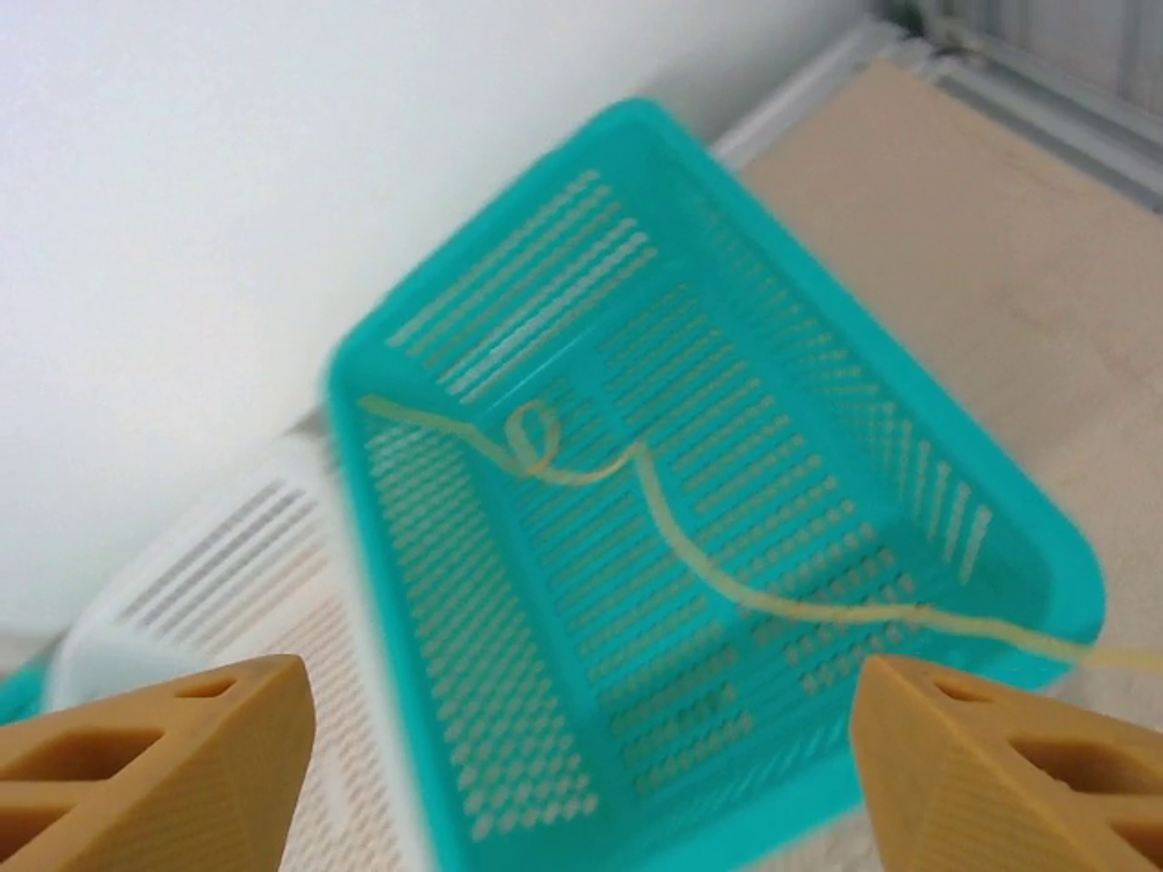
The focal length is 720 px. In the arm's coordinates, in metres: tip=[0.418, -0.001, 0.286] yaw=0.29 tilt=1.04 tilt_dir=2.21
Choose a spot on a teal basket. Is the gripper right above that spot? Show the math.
Teal basket: at (607, 718)
Going straight down, the gripper lands at: (913, 767)
Error right in the image ≈ -0.145 m
Error up in the image ≈ 0.027 m
Image right, in the arm's axes = (cos(yaw), sin(yaw)) = (cos(0.29), sin(0.29)) = (0.958, 0.286)
Image up, in the arm's axes = (-sin(yaw), cos(yaw)) = (-0.286, 0.958)
Move = error right × image right + error up × image up = -0.145 × (0.958, 0.286) + 0.027 × (-0.286, 0.958) = (-0.147, -0.016) m
Goal = tip + move = (0.418, -0.001) + (-0.147, -0.016) = (0.271, -0.017) m
Length of the move = √((-0.147)² + (-0.016)²) = 0.148 m
Lined up (within 0.02 m)? 0.148 ≥ 0.02, so no
